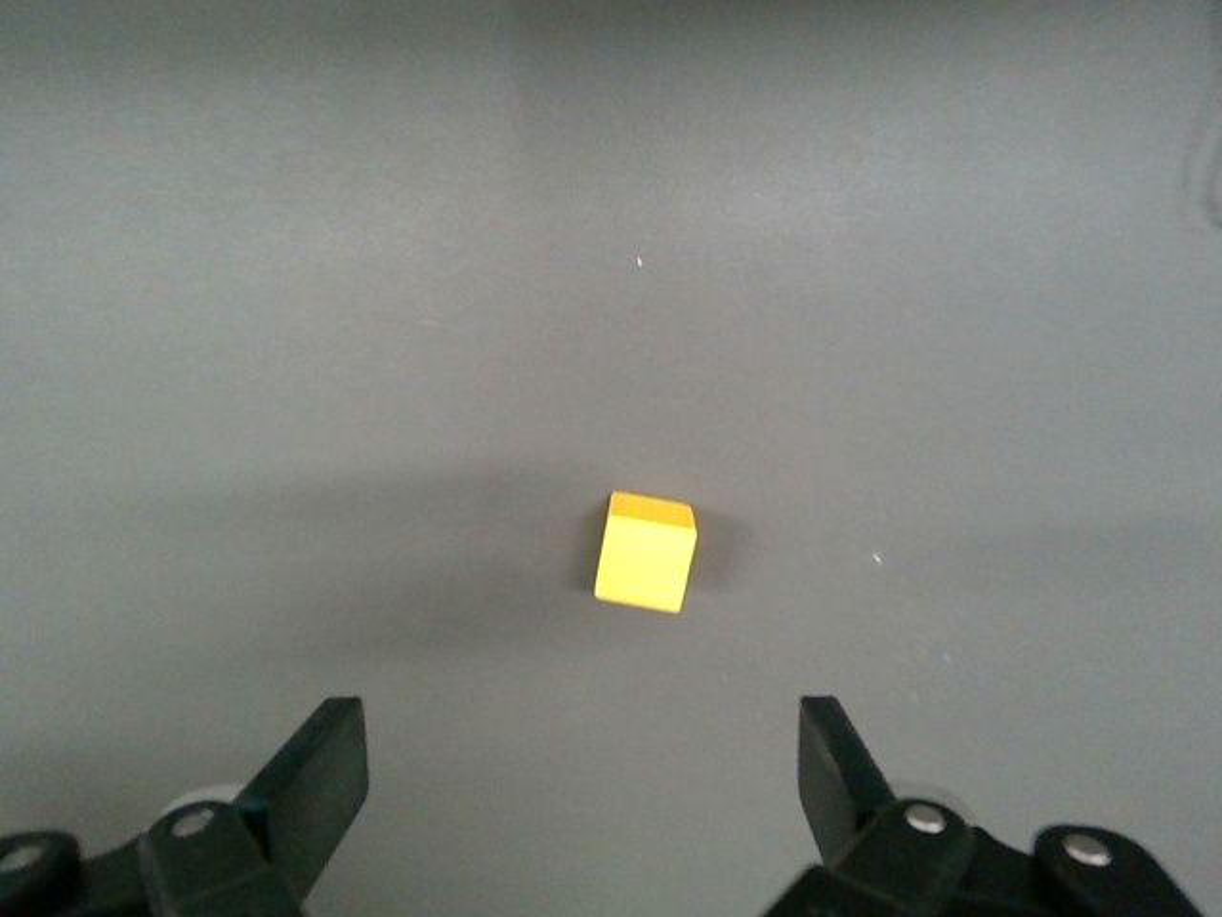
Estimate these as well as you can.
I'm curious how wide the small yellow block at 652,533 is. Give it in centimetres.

About 4.9 cm across.

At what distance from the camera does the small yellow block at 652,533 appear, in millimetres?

Approximately 409 mm.

